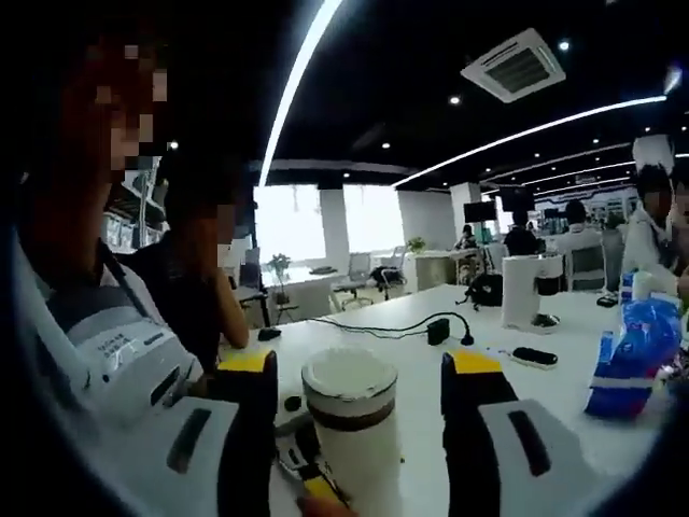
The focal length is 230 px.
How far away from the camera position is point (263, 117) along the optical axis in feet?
8.55

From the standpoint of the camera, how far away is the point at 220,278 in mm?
608

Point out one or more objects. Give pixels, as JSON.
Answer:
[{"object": "blue tissue pack", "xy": [635, 355]}, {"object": "black cable", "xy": [398, 330]}, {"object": "brown band", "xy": [353, 422]}]

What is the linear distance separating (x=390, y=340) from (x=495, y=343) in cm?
32.0

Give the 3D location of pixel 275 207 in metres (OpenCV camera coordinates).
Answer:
(-1.825, -1.006, 4.760)

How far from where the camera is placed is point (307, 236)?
504.0 cm

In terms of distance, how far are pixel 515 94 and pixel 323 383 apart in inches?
125.33

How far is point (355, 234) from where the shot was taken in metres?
5.52

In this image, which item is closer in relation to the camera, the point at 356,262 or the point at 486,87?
the point at 486,87

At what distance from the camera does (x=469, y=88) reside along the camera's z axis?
2.21 meters

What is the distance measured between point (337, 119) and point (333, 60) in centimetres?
125.7

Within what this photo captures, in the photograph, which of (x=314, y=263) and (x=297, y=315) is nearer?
(x=297, y=315)

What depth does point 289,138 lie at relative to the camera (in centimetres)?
342.1

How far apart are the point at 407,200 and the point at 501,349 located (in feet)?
18.83

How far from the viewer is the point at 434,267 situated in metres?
4.08

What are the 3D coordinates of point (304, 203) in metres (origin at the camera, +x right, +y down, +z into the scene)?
(-1.228, -1.149, 5.090)

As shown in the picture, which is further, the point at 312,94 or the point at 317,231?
the point at 317,231

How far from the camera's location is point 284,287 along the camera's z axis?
2.40 meters
